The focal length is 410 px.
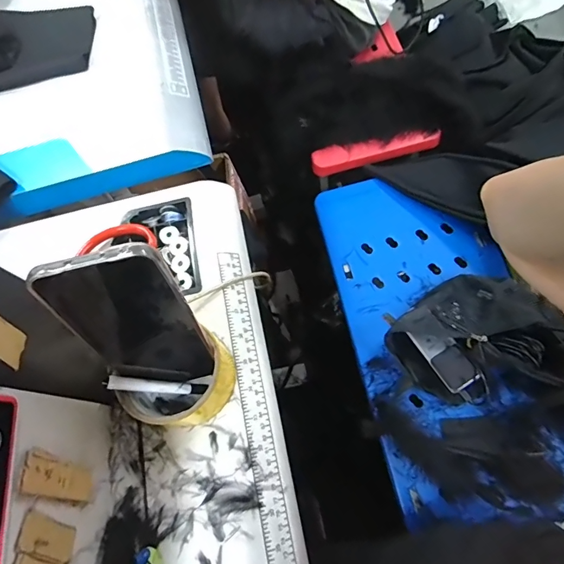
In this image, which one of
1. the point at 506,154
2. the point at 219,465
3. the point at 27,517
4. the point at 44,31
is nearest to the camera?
the point at 27,517

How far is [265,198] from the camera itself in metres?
1.231

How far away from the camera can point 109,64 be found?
0.529 metres

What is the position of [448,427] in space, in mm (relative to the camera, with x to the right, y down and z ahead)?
(245, 214, 605)

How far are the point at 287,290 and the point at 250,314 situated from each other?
0.767 metres

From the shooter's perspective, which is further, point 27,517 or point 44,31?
point 44,31

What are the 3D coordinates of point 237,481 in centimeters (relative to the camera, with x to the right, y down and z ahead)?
(-3.7, 16.6, 34.1)

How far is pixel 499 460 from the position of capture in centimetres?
56.7

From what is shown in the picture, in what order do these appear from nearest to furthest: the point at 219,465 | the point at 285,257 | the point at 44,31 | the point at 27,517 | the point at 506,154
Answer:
the point at 27,517, the point at 219,465, the point at 44,31, the point at 506,154, the point at 285,257

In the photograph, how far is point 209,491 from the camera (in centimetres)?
34.0

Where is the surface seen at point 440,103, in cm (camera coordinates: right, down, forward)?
(30.2, -34.0, 78.5)

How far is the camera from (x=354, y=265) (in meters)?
0.709

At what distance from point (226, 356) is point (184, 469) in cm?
10.2

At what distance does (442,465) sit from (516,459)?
0.330 feet

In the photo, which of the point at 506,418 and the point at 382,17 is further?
the point at 382,17

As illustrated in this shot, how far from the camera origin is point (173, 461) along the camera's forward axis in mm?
355

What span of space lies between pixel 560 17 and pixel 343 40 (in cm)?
116.2

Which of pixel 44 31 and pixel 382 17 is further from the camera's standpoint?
pixel 382 17

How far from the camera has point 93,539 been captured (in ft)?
1.042

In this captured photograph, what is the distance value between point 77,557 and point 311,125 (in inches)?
29.31

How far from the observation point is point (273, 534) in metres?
0.332

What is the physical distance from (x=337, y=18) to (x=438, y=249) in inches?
18.15

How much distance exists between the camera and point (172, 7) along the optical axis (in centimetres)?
57.5
